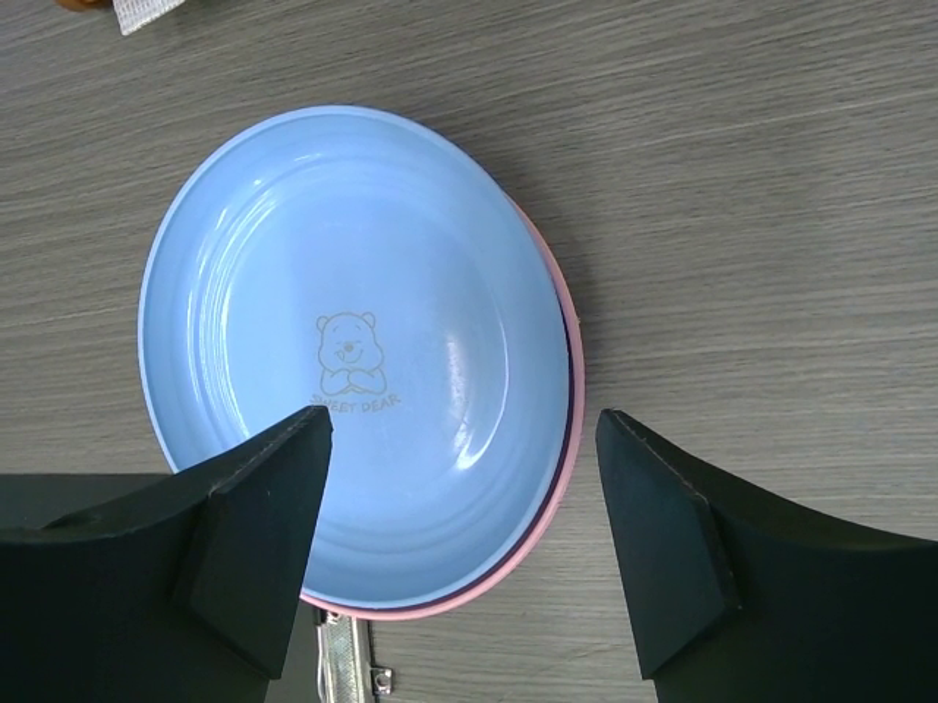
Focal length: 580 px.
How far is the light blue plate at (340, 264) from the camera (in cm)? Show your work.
Actual size ~ 19.3 cm
Opposite edges: (184, 185), (536, 513)
Size in the image = sqrt((536 - 184)**2 + (513 - 185)**2) = 481 px
Depth = focal length * actual size / size in the image = 580 * 19.3 / 481 = 23.3 cm
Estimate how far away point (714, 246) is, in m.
0.23
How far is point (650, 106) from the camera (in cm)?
23.7
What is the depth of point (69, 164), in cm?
32.1
